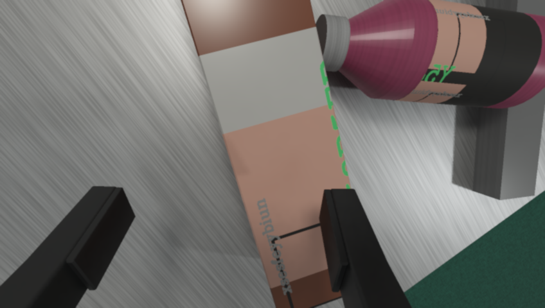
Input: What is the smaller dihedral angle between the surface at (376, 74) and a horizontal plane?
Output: Around 55°.
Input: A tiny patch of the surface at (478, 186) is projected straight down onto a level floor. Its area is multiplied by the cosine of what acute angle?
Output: Around 90°.
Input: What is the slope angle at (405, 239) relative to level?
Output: Around 0°.
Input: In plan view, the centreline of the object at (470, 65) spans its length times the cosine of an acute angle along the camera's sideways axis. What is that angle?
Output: Around 4°.
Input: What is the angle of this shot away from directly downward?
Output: Around 13°.
